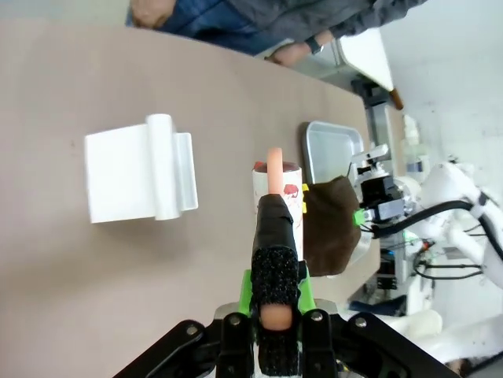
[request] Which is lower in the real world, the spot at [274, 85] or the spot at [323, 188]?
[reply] the spot at [274, 85]
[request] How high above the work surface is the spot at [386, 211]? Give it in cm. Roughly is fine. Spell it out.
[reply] eighteen centimetres
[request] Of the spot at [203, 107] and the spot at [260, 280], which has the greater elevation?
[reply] the spot at [260, 280]
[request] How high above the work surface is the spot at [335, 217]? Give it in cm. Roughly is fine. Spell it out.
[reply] thirteen centimetres
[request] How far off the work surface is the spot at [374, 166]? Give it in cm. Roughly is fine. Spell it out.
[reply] fourteen centimetres
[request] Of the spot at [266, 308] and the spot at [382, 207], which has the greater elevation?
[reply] the spot at [266, 308]
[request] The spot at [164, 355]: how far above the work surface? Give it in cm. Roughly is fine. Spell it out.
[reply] twenty-six centimetres
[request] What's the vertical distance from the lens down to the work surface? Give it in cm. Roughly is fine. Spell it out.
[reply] thirty-four centimetres
